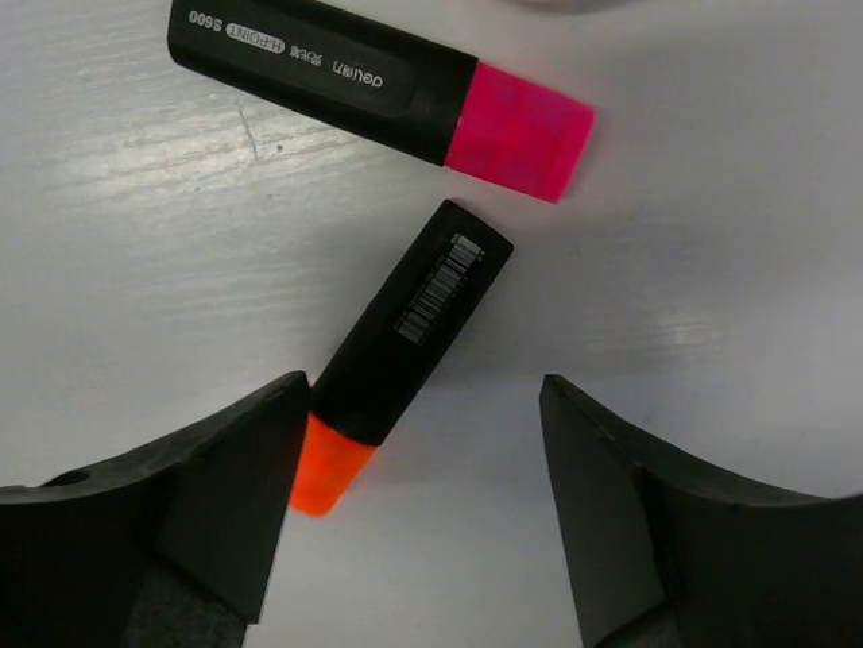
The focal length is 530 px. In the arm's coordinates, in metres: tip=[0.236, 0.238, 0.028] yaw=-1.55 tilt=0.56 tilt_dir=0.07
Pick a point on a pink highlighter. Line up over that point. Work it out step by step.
Pink highlighter: at (379, 81)
Where the gripper would land: (423, 382)
Error right in the image ≈ -0.009 m
Error up in the image ≈ 0.079 m
Image right, in the arm's axes = (cos(yaw), sin(yaw)) = (cos(-1.55), sin(-1.55)) = (0.021, -1.000)
Image up, in the arm's axes = (-sin(yaw), cos(yaw)) = (1.000, 0.021)
Move = error right · image right + error up · image up = -0.009 · (0.021, -1.000) + 0.079 · (1.000, 0.021) = (0.079, 0.011) m
New position = tip + move = (0.236, 0.238) + (0.079, 0.011) = (0.315, 0.249) m
Length of the move = √(0.079² + 0.011²) = 0.080 m
Lined up before the move (within 0.02 m)? 0.080 ≥ 0.02, so no
